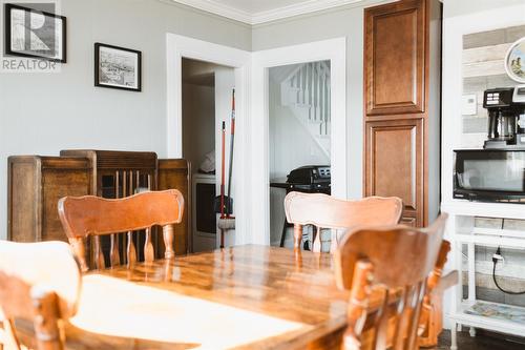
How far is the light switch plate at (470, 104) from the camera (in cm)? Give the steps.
Opposite edges: (469, 94), (469, 115)
True size ≈ 14.1 cm
Apparent size = 115 − 94 = 21 px
Focal length ≈ 500 px
Distance from the camera = focal length × true size ÷ apparent size = 500 × 14.1 ÷ 21 = 335.7 cm
